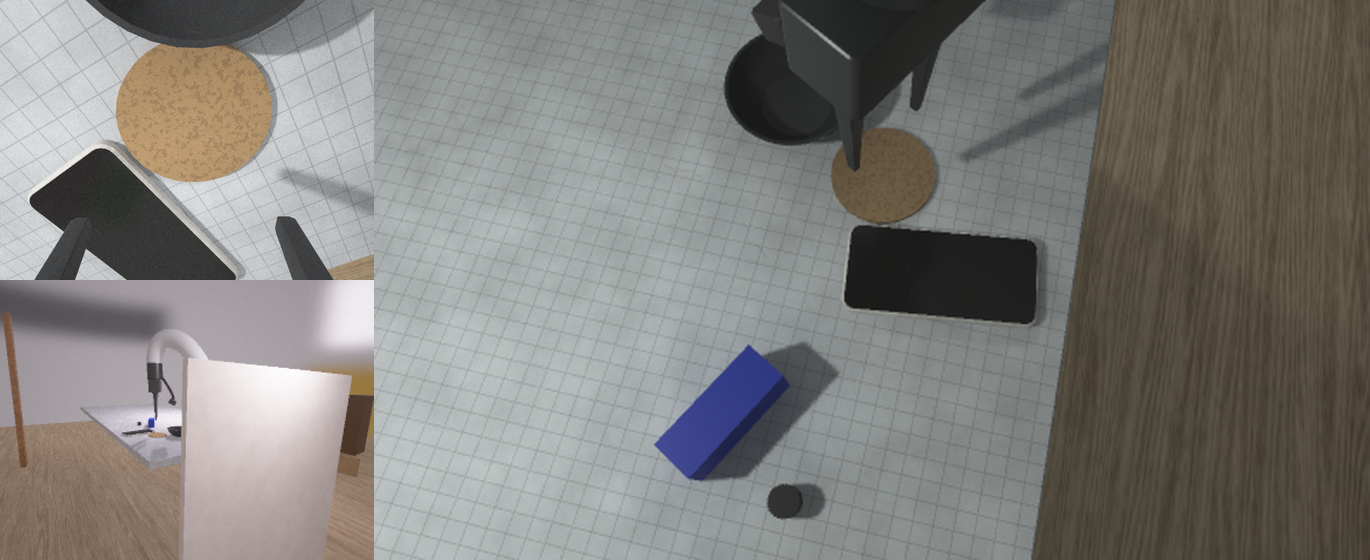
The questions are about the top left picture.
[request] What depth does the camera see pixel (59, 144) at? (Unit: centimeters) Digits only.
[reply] 17.2
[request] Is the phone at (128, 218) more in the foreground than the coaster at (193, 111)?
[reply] nope
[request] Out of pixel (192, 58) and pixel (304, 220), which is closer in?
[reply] pixel (192, 58)
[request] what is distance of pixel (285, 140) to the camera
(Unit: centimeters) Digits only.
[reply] 17.1
